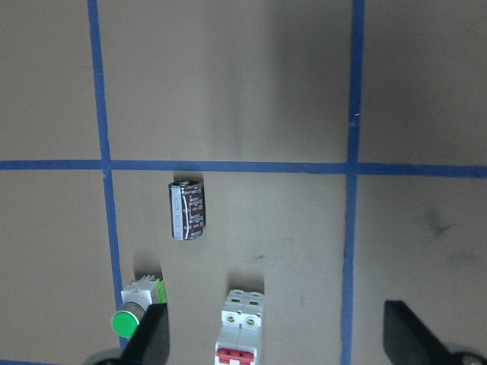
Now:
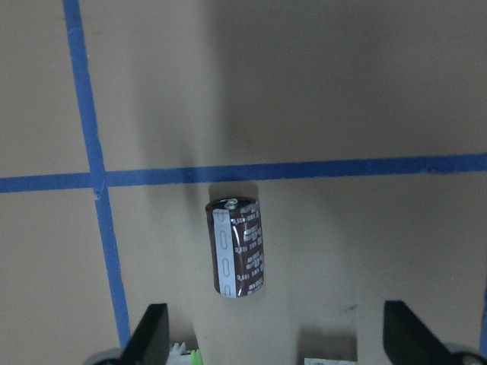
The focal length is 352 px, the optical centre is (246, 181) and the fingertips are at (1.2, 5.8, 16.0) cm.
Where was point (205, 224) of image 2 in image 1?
[168, 195]
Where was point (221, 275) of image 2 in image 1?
[174, 226]
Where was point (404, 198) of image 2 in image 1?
[291, 188]
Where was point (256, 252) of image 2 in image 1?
[197, 214]
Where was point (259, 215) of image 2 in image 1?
[202, 192]
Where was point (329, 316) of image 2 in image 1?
[246, 261]
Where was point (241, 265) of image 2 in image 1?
[186, 220]
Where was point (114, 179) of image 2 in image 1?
[116, 164]
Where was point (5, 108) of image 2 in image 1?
[52, 117]
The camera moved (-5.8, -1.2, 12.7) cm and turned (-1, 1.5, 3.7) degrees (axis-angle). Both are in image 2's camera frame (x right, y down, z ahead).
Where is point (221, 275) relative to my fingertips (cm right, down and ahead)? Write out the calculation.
Same point in image 1: (174, 226)
Lens distortion: small
Corrected for the turn = (174, 226) rotated by (1, -1.5, -3.7) degrees = (167, 225)
Parallax in x = 167 - 221 = -54 px
Pixels from centre = 167 - 246 = -79 px
Depth = (focal length * move right - pixels from centre * move ahead) / parallax = (352 * (-5.8) - (-79) * 12.7) / (-54) = (-2041.6 - (-1003.3)) / (-54) = -1038.3 / (-54) = 19.2 cm
Right of the camera = (x - centre x) * depth / focal length = (221 - 246) * 19.2 / 352 = -1.4 cm
Down from the camera = (y - centre y) * depth / focal length = (275 - 181) * 19.2 / 352 = 5.1 cm
From the fingertips = (right, down, depth) - fingertips = (-1.4, 5.1, 19.2) - (1.2, 5.8, 16.0) = (-2.6, -0.7, 3.2) cm
Between the fingers? no
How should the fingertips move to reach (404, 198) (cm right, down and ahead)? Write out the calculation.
Same point in image 1: (291, 188)
Lens distortion: small
Corrected for the turn = (291, 188) rotated by (1, -1.5, -3.7) degrees = (282, 179)
Parallax in x = 282 - 404 = -122 px
Pixels from centre = 282 - 246 = 36 px
Depth = (focal length * move right - pixels from centre * move ahead) / parallax = (352 * (-5.8) - 36 * 12.7) / (-122) = (-2041.6 - 457.2) / (-122) = -2498.8 / (-122) = 20.5 cm
Right of the camera = (x - centre x) * depth / focal length = (404 - 246) * 20.5 / 352 = 9.2 cm
Down from the camera = (y - centre y) * depth / focal length = (198 - 181) * 20.5 / 352 = 1.0 cm
From the fingertips = (right, down, depth) - fingertips = (9.2, 1.0, 20.5) - (1.2, 5.8, 16.0) = (8.0, -4.8, 4.5) cm
Between the fingers? no
